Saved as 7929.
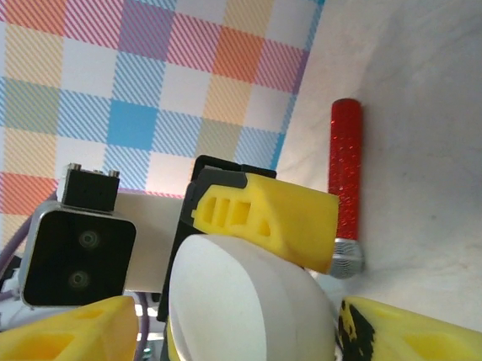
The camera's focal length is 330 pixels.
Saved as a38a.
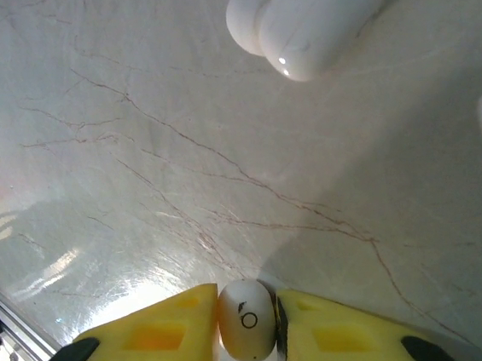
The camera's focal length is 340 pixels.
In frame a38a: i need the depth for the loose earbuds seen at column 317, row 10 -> 0.048 metres
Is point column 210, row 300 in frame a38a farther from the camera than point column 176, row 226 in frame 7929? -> No
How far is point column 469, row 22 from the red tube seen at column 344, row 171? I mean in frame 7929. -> 0.192 metres
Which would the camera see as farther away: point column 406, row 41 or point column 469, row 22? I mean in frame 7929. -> Point column 406, row 41
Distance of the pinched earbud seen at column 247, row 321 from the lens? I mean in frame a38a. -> 0.085 metres
